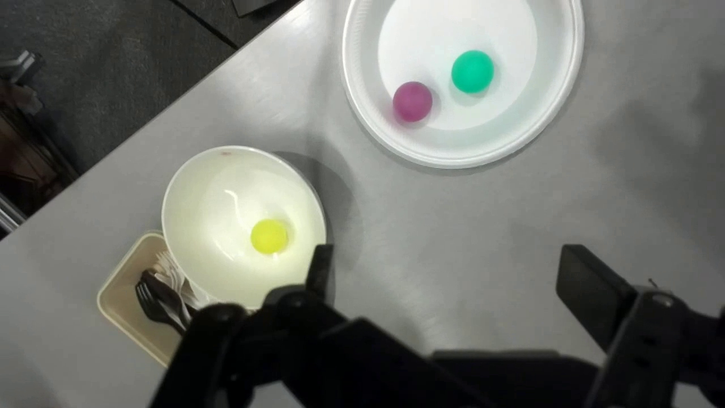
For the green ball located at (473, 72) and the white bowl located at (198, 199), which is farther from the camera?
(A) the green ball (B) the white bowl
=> (B) the white bowl
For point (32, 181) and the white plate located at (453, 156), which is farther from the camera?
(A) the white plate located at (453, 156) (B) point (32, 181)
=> (B) point (32, 181)
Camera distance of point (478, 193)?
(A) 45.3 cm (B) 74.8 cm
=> (A) 45.3 cm
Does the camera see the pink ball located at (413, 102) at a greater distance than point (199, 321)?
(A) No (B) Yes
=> (B) Yes
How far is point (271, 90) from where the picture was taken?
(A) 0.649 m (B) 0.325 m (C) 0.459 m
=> (C) 0.459 m
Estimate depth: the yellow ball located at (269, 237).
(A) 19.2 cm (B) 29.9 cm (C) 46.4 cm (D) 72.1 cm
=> (C) 46.4 cm
